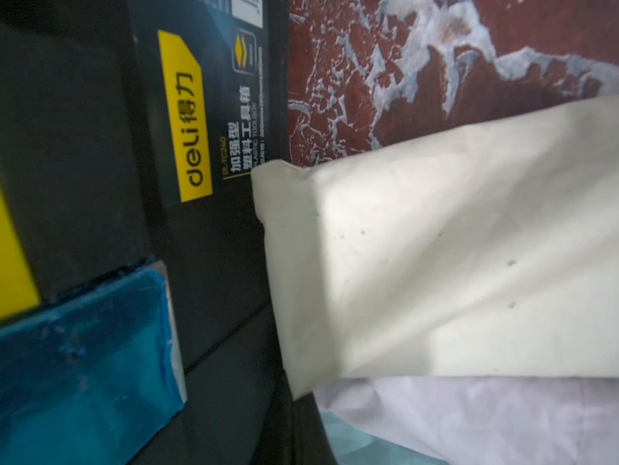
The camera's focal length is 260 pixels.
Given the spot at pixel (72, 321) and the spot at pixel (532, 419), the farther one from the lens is the spot at pixel (532, 419).
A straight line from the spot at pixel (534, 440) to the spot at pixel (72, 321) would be 166 mm long.
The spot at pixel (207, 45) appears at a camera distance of 96 mm.
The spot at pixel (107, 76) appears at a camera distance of 63 mm.
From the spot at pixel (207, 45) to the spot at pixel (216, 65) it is 7 mm.
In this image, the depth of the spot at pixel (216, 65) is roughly 102 mm.
